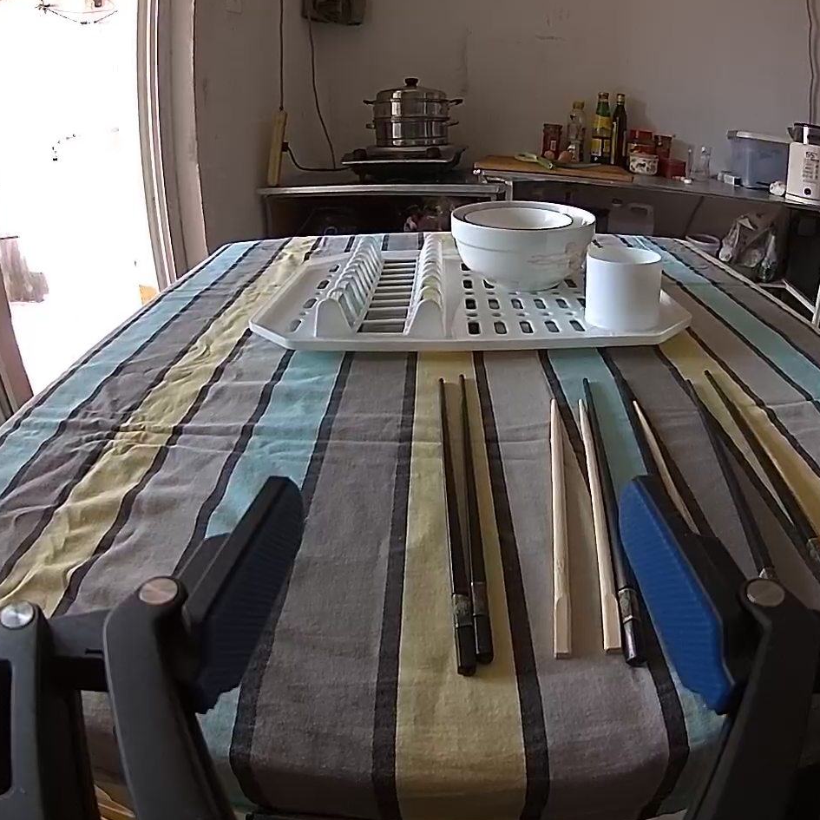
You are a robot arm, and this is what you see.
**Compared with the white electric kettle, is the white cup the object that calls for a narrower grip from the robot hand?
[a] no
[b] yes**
b

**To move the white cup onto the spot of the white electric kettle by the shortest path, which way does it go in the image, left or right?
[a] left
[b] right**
b

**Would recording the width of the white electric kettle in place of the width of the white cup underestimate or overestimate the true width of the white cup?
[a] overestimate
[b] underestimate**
a

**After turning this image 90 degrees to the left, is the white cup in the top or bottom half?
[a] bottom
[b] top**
b

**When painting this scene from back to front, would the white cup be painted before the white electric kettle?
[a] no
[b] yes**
a

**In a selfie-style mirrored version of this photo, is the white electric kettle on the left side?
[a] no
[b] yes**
b

